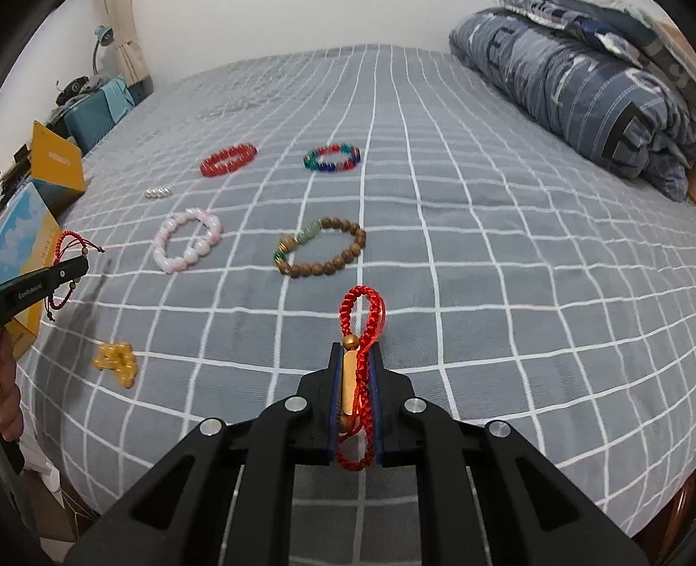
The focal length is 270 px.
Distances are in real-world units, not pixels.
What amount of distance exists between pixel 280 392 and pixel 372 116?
17.12 inches

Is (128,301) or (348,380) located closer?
(348,380)

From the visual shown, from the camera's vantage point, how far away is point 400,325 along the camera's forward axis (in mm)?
157

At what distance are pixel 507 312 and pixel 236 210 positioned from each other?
23.6cm

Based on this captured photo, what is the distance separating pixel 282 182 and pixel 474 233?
0.186 meters

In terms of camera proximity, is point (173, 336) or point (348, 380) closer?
point (348, 380)

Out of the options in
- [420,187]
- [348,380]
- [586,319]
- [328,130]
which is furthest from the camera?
[328,130]

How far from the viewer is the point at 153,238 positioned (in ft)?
0.717

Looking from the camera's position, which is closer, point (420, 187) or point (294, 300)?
point (294, 300)

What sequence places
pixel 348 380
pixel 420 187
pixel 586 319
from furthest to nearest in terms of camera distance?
pixel 420 187
pixel 586 319
pixel 348 380

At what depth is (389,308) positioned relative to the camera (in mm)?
164

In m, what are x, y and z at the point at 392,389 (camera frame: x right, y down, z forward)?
(0.014, 0.035, 0.084)

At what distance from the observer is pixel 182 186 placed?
0.279 m

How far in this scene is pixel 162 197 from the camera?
0.269 metres

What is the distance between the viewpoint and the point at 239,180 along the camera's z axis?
10.57 inches

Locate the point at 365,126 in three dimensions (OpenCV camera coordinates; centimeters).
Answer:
(2.4, -23.0, 35.6)

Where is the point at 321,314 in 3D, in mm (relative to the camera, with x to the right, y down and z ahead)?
(-16, 19, 165)

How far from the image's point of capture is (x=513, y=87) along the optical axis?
0.476 m

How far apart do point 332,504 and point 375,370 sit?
7.3 centimetres

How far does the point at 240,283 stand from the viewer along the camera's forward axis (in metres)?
0.181

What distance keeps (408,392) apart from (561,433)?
0.374 ft

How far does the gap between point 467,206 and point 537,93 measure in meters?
0.491

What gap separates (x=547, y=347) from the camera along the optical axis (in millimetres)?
138
